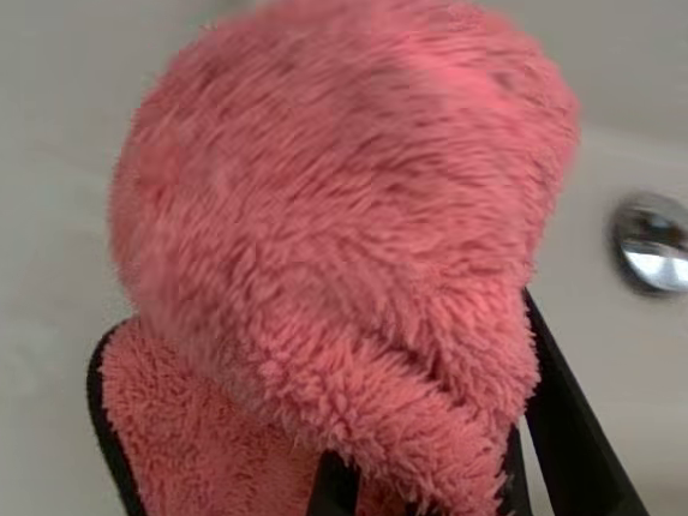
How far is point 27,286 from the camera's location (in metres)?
0.33

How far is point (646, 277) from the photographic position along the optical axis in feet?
1.64

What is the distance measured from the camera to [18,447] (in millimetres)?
305

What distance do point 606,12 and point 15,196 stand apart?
343mm

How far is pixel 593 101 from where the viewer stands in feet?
1.68

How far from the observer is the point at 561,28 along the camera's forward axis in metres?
0.47

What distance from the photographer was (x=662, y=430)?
1.509 ft

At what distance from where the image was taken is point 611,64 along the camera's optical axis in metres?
0.50

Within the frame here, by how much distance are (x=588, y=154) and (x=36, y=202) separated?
1.134 ft

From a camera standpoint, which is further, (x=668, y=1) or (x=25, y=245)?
(x=668, y=1)

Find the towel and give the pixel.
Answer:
(336, 238)

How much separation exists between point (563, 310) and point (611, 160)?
0.12 meters

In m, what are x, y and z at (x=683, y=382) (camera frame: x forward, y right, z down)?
(0.485, 0.216, 0.079)

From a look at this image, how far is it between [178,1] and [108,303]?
0.15 m

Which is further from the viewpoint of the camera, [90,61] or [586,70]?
[586,70]

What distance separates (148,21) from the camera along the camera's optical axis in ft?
1.25

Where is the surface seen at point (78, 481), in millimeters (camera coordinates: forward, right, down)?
(307, -105, 89)
